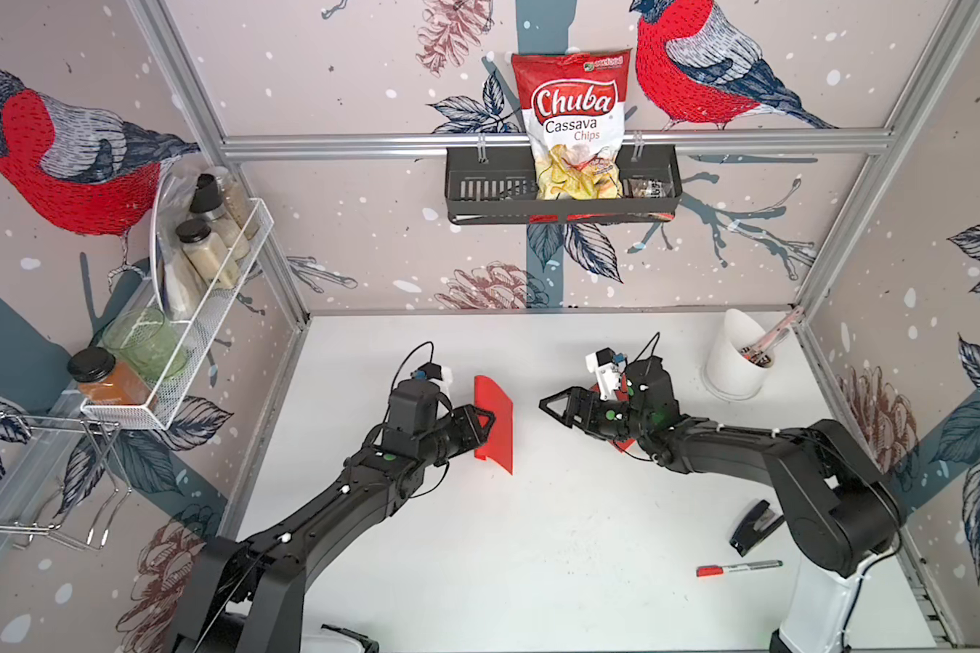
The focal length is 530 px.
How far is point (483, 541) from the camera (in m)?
0.892
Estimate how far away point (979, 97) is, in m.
0.789
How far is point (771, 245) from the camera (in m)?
1.195
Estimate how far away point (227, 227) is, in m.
0.854
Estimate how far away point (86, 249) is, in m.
0.698
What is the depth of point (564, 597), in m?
0.833
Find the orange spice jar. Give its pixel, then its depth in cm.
(102, 378), 60.5 cm
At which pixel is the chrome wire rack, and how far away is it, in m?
(36, 475), 0.571 m
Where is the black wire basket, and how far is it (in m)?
(484, 185), 0.956 m
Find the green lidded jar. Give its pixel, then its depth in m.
(142, 334), 0.726 m
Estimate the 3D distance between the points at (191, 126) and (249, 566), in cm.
78.6
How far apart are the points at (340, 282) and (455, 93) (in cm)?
52.0
